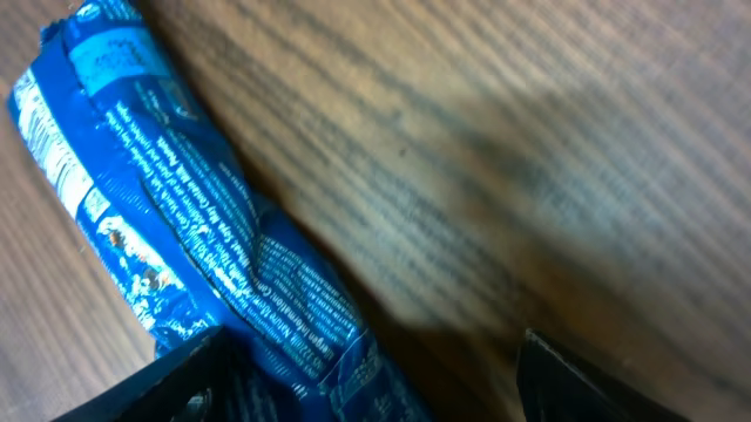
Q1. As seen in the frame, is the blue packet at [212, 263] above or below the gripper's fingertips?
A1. Above

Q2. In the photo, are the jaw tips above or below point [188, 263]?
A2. Below

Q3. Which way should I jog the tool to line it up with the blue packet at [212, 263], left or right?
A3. Left

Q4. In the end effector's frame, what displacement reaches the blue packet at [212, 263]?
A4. Left: 1.5 inches, then up: 0.8 inches, then forward: 0.2 inches

